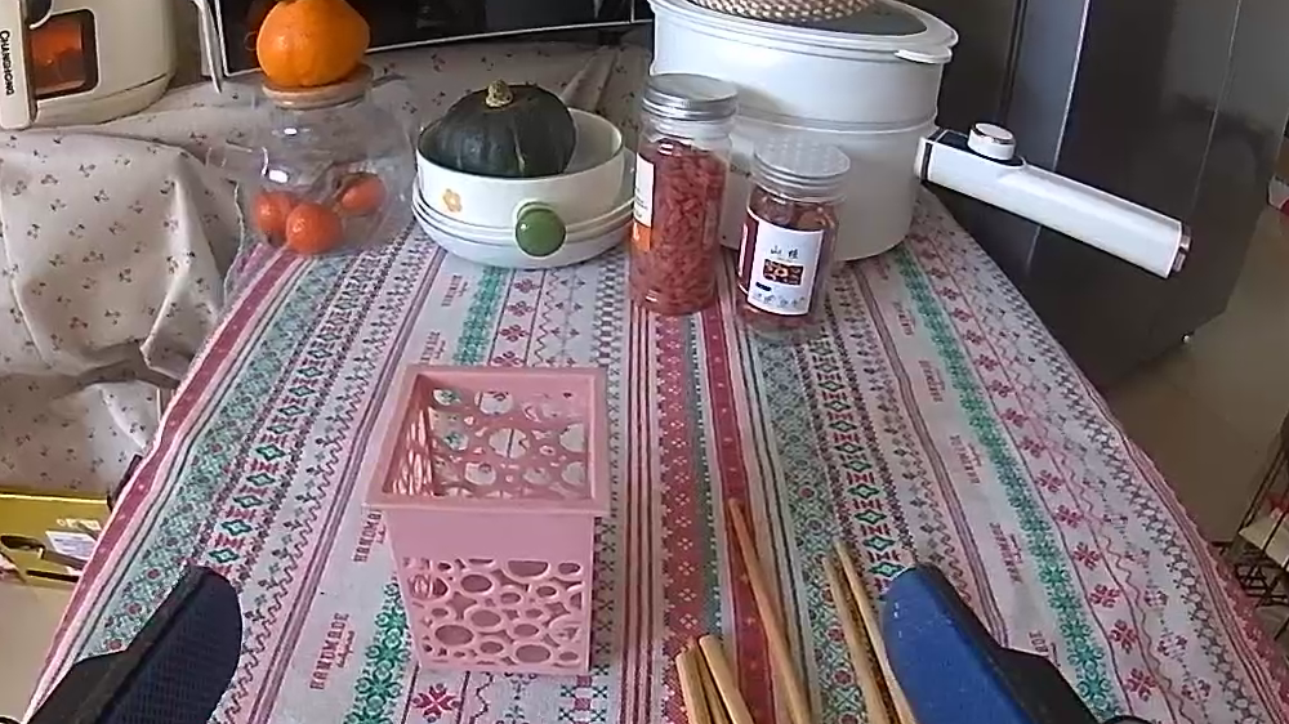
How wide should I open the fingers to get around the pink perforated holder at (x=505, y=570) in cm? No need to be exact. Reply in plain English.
Somewhere near 7 centimeters.
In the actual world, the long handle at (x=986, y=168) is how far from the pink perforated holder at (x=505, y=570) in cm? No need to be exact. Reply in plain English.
44 centimeters or so.
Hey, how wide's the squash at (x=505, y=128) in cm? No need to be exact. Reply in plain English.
About 10 centimeters.
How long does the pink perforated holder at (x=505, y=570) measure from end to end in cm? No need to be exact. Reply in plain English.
Roughly 12 centimeters.
